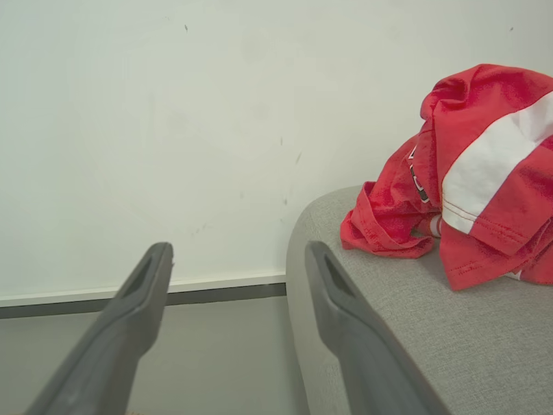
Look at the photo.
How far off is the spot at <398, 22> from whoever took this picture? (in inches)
Somewhere near 23.5 in.
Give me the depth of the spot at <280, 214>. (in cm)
72.3 cm.
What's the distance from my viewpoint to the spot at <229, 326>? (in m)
It's roughly 0.734 m from the lens.
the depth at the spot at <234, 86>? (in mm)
It's about 616 mm away.
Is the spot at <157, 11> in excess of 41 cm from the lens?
yes
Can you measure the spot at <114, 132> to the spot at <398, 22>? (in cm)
Roughly 53.8 cm in a straight line.
